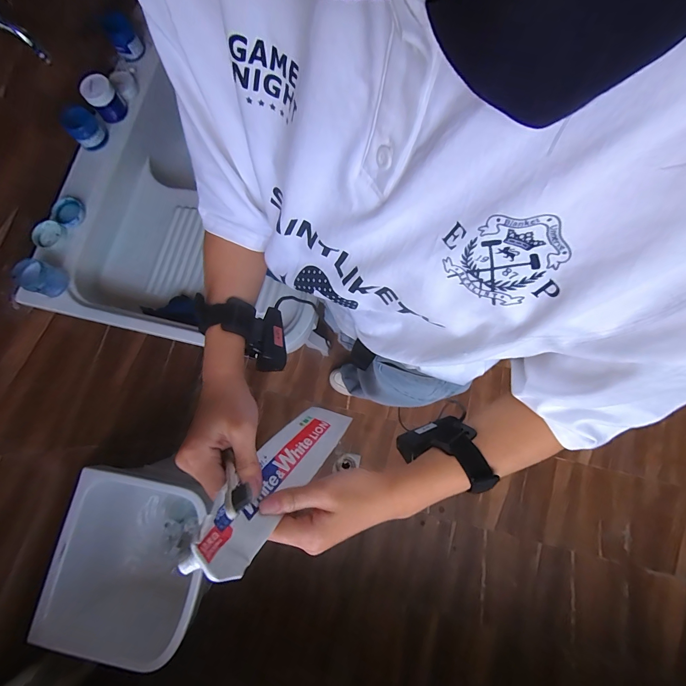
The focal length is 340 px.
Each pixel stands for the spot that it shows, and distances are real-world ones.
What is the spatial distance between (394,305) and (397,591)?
1.385 metres

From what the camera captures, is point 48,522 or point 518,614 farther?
point 518,614

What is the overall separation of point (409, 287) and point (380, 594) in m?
1.431

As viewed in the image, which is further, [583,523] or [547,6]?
[583,523]

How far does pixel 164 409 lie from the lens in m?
1.225

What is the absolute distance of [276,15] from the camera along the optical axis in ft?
0.583

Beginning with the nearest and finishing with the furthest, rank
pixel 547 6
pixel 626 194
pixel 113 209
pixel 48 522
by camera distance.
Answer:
1. pixel 547 6
2. pixel 626 194
3. pixel 113 209
4. pixel 48 522

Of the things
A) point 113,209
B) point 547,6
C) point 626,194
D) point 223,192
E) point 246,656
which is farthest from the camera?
point 246,656

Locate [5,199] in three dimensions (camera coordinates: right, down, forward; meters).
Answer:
(-0.616, -0.261, 0.628)

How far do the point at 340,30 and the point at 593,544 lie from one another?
1648 millimetres

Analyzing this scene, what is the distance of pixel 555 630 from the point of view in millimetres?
1212

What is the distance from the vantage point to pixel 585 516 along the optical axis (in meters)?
1.248

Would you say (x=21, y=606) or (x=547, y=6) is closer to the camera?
(x=547, y=6)

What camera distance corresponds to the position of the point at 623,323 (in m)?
0.193

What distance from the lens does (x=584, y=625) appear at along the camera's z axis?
1206mm

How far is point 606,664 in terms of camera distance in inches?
46.76

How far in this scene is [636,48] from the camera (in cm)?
10.7

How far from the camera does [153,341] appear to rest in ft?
3.690

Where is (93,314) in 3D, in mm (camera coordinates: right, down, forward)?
(-460, -53, 635)

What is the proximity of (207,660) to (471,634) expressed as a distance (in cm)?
92.0

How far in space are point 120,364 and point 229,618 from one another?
102.4 cm

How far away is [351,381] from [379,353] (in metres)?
0.928

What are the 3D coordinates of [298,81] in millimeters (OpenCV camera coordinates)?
(-25, -147, 194)
